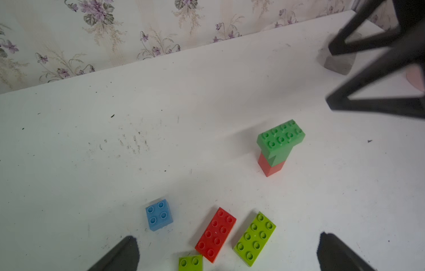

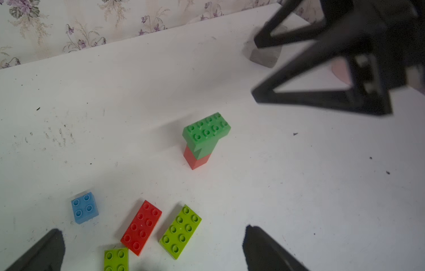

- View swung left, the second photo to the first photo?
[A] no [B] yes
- B
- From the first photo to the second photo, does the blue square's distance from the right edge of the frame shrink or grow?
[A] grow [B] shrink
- A
